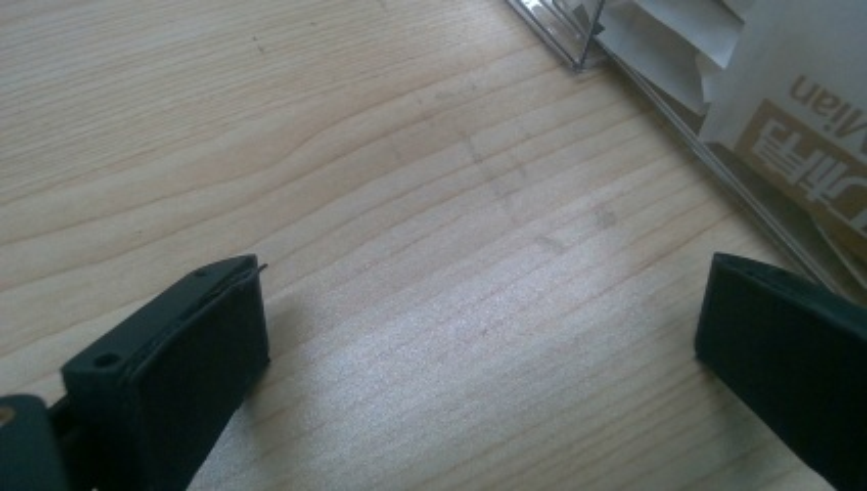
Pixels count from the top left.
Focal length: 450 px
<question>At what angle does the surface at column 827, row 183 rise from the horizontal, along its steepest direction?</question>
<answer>86 degrees.</answer>
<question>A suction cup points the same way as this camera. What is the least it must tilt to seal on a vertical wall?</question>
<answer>67 degrees.</answer>
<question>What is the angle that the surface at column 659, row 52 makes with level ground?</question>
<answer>68 degrees.</answer>
